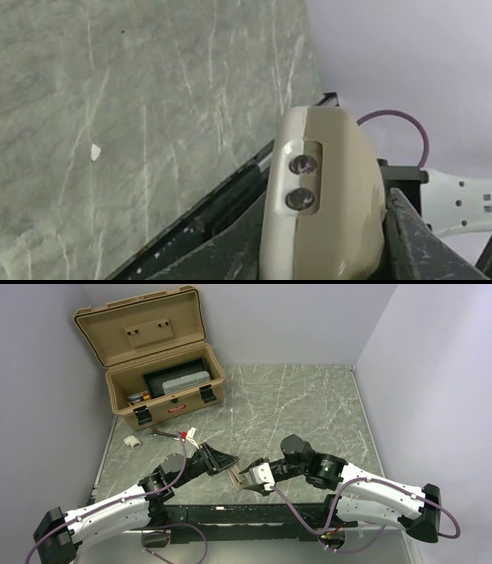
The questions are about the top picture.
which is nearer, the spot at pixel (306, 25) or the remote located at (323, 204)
The remote located at (323, 204) is in front.
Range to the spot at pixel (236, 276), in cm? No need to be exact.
About 9 cm.
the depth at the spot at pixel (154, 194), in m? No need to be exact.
Depth: 0.41 m.
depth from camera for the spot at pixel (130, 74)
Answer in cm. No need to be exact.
40 cm or so.
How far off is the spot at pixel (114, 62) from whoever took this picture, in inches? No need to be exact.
15 in or so.
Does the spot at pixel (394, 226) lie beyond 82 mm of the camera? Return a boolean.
True
